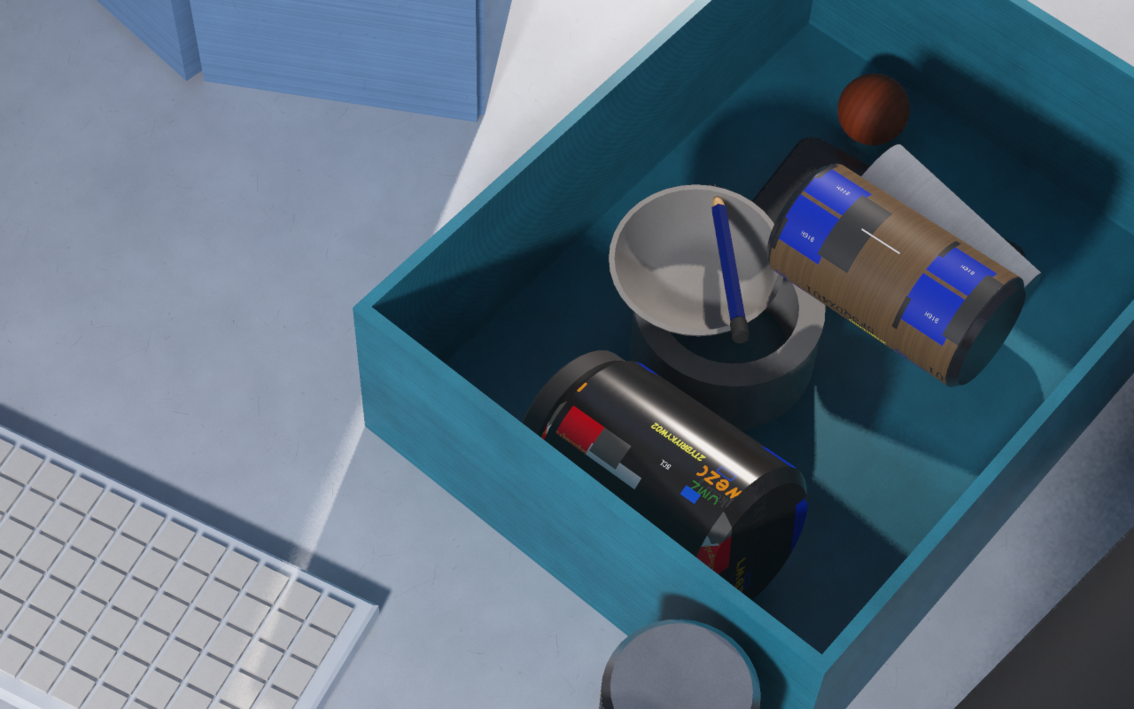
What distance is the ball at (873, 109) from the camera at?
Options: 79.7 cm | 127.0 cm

127.0 cm

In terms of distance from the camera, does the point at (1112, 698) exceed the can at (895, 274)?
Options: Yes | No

No

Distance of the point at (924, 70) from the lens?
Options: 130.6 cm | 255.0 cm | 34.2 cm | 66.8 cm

130.6 cm

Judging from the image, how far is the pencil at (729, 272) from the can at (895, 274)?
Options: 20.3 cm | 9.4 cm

9.4 cm

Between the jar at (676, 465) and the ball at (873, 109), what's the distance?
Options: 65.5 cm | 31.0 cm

31.0 cm

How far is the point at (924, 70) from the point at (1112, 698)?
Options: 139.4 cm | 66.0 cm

66.0 cm

